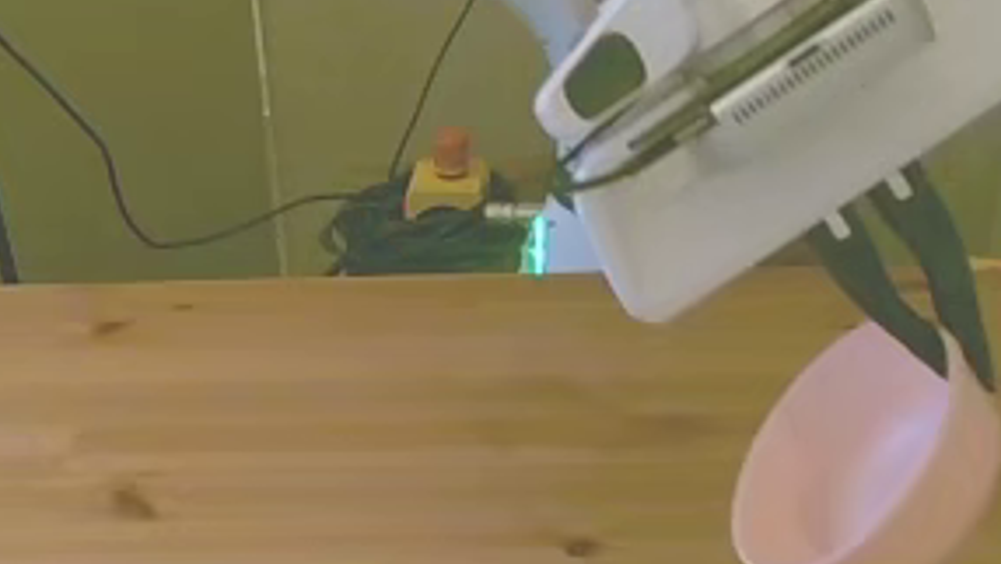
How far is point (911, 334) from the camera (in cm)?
54.5
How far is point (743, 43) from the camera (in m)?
0.51
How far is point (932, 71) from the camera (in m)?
0.52
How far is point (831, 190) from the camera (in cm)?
52.9
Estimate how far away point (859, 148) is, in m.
0.53
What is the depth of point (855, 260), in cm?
54.1
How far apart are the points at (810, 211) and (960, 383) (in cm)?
9.3
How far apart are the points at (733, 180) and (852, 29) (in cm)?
7.0
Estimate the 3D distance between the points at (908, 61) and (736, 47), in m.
0.07
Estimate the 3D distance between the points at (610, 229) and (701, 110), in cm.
5.6
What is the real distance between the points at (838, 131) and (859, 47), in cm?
3.2
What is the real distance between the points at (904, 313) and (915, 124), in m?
0.07
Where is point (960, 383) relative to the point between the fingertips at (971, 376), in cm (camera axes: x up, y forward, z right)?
-0.3, -1.0, -0.8
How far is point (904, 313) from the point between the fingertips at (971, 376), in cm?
4.3
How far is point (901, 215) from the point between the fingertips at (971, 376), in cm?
7.5
